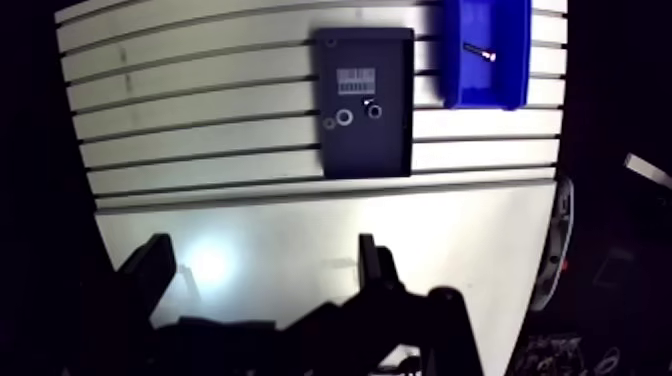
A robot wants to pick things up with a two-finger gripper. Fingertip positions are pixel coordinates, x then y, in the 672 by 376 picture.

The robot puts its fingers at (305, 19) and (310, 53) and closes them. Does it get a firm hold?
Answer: No

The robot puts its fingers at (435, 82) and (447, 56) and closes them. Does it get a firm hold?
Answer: No

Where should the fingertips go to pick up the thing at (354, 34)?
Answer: [[398, 86], [419, 77]]

